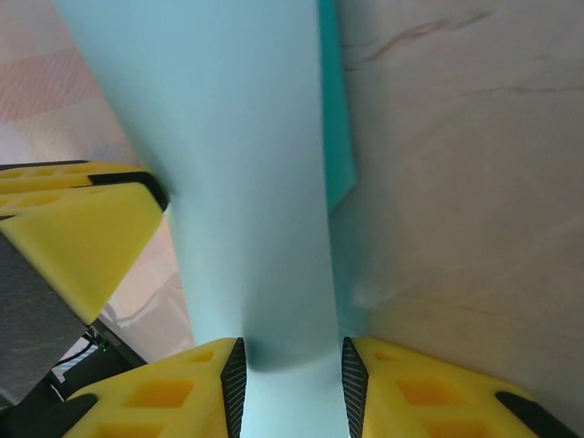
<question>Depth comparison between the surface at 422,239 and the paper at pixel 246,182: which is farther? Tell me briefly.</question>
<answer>The farther one is the paper at pixel 246,182.</answer>
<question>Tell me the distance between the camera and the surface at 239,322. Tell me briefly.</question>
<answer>I'd say 11.8 centimetres.</answer>
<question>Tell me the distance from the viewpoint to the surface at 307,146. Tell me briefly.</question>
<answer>I'd say 7.1 centimetres.</answer>
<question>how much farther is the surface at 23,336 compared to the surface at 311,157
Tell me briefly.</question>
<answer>I'd say 2.3 centimetres.</answer>
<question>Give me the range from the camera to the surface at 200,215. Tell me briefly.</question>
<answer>About 11.3 centimetres from the camera.</answer>
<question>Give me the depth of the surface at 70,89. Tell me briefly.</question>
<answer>Estimated at 14.7 centimetres.</answer>
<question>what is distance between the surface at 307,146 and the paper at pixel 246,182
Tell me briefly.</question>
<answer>Close to 2.3 centimetres.</answer>
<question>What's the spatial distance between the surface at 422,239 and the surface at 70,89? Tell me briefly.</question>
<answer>Roughly 15.2 centimetres in a straight line.</answer>
